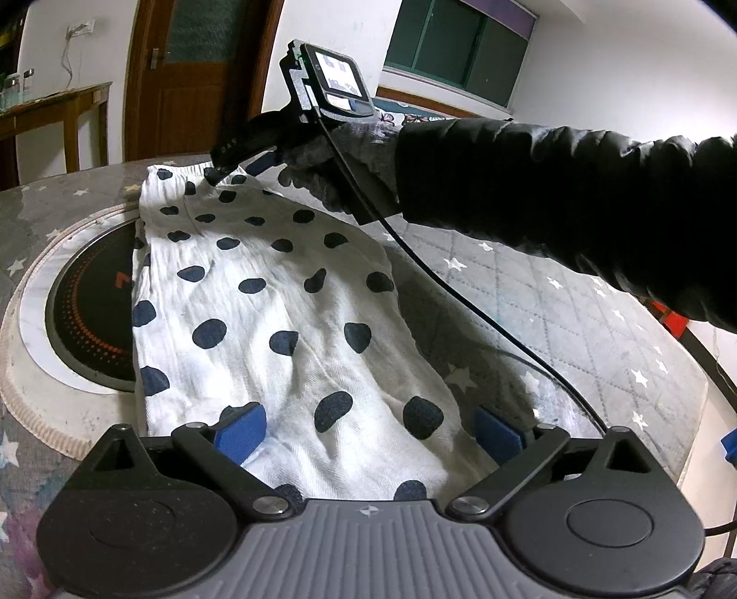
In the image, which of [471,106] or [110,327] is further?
[471,106]

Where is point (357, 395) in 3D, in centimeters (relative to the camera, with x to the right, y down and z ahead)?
(-0.7, 3.6, 17.1)

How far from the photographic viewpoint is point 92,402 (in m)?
0.137

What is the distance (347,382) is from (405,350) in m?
0.043

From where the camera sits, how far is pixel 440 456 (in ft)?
0.507

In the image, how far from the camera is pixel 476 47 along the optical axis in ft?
8.229

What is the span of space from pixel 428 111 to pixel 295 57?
2346mm

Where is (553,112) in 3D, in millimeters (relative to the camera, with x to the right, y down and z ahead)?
(1857, -2168, 2658)

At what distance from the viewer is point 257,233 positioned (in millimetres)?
278

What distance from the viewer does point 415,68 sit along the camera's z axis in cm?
253.2

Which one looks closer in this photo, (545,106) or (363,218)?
(363,218)

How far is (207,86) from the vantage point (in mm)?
1633

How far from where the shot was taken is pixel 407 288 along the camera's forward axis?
284 mm

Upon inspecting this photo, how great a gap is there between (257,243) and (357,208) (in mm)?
96

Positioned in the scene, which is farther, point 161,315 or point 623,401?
point 623,401

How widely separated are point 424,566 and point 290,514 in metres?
0.027

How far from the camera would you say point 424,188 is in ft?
0.832
